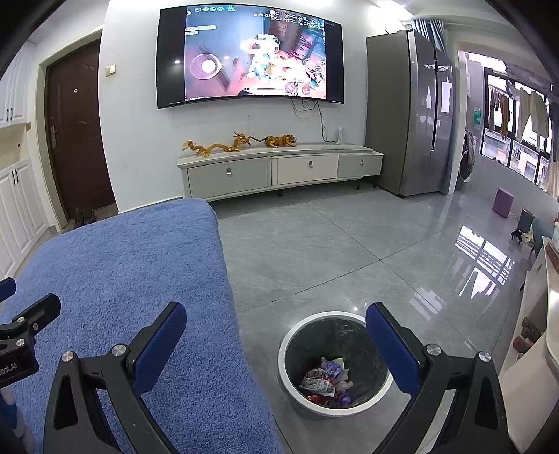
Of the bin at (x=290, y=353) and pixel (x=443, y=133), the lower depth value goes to the bin at (x=290, y=353).
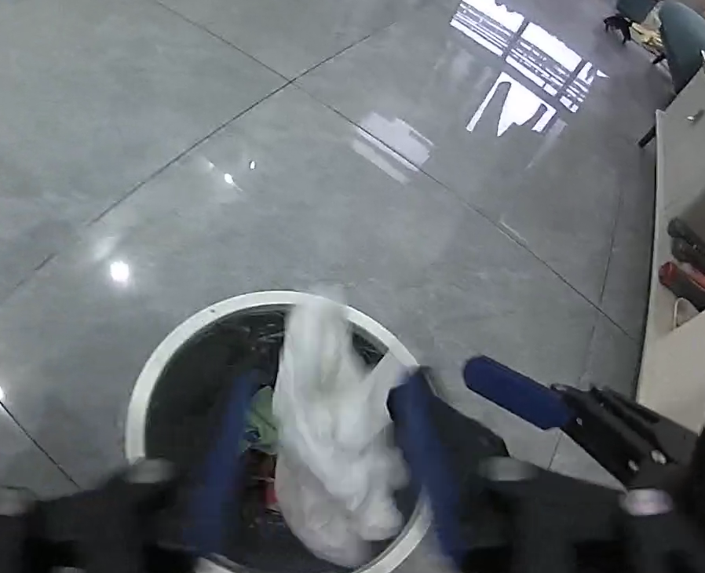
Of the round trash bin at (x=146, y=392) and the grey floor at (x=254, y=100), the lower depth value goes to the round trash bin.
